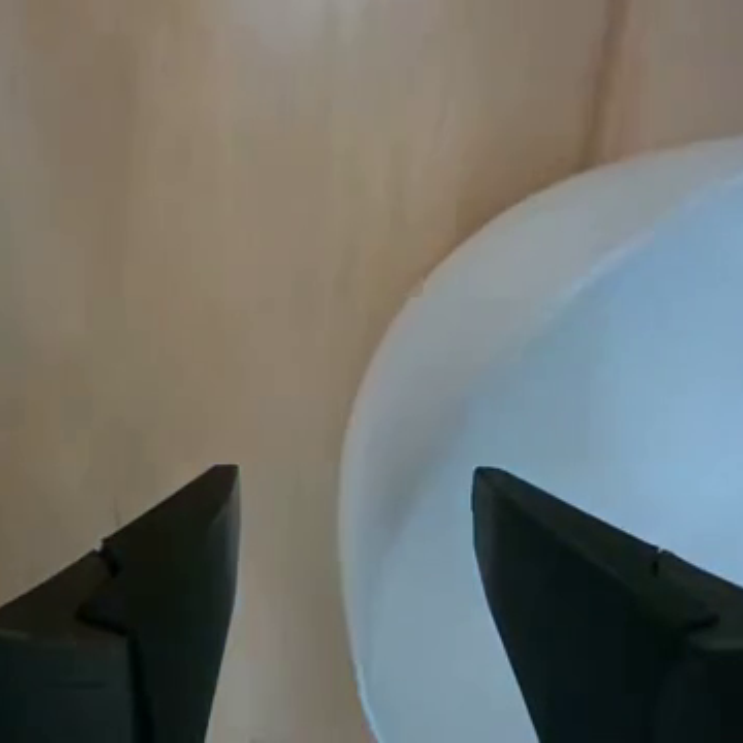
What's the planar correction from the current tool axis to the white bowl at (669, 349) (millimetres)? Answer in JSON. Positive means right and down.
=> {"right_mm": 79, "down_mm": -7}
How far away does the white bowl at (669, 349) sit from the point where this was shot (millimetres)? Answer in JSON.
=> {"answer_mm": 160}
